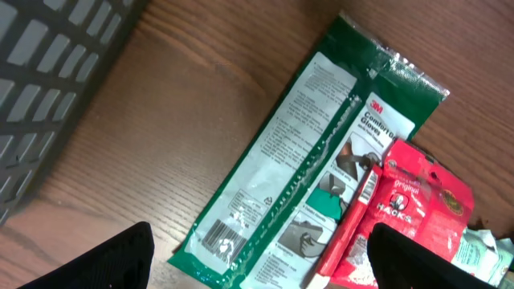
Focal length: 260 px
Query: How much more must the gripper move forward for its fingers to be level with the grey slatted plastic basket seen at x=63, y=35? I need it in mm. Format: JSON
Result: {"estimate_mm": 102}
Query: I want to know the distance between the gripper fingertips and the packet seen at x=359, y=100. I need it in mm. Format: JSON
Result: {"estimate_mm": 211}
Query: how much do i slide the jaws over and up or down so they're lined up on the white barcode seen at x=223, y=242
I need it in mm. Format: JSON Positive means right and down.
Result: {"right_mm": -34, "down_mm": 128}
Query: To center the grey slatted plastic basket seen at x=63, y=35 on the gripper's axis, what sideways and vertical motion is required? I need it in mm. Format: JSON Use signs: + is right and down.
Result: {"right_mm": -121, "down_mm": -63}
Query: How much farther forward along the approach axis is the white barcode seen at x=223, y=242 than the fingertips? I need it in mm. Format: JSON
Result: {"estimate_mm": 119}
